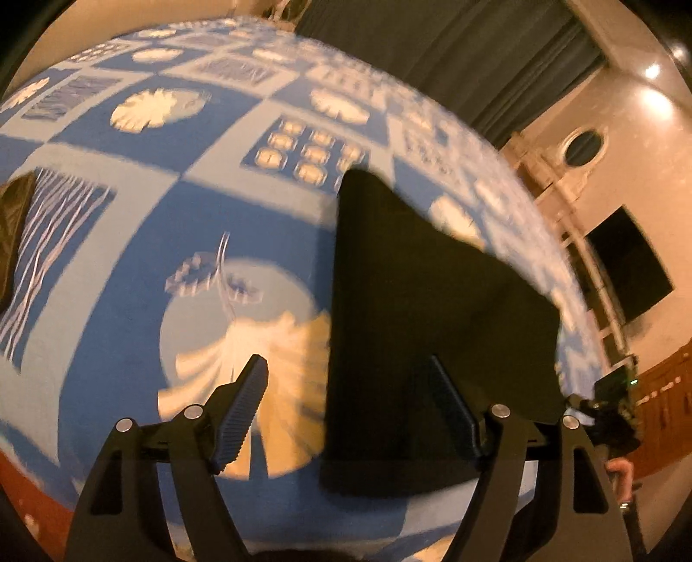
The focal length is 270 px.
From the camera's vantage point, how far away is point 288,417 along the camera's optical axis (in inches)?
5.24

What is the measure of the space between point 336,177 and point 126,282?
23.0 centimetres

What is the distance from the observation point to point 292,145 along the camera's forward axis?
0.897 feet

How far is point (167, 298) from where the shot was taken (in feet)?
0.43

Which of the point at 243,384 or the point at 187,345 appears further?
the point at 187,345

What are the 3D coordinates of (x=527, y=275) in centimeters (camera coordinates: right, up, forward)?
(36.3, 2.8, 43.9)

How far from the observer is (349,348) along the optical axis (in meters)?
0.14

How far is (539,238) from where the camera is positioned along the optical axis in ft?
2.29

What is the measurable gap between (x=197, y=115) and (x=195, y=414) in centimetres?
32.5

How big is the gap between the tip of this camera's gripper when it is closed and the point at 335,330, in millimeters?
32

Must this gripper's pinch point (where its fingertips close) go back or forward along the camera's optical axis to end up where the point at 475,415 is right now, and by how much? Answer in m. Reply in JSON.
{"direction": "back", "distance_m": 0.061}

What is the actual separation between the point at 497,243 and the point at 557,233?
2.05m

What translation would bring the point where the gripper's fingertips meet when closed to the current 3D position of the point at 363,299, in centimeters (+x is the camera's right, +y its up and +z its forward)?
(1.0, 2.8, 2.7)

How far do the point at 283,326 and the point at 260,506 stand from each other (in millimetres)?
111

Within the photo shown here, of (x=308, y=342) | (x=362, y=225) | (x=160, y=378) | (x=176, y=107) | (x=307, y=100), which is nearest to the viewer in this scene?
(x=160, y=378)

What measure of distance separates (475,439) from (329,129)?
40.0 cm

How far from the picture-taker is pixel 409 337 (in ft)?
0.50

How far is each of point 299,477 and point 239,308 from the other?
10.6cm

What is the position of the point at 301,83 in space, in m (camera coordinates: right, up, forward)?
(-0.092, 0.423, 0.418)

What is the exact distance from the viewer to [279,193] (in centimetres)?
22.0

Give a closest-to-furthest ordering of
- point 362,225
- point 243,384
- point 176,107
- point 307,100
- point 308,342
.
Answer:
point 243,384
point 308,342
point 362,225
point 176,107
point 307,100

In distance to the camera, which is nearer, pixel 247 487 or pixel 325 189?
pixel 247 487

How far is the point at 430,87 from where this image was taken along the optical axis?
2104 mm

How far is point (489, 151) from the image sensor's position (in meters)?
1.18

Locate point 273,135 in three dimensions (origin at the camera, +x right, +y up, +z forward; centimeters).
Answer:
(-8.7, 18.3, 26.9)

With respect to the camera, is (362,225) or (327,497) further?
(362,225)

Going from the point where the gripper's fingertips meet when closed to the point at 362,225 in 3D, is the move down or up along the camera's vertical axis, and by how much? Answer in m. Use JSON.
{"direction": "up", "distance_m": 0.081}
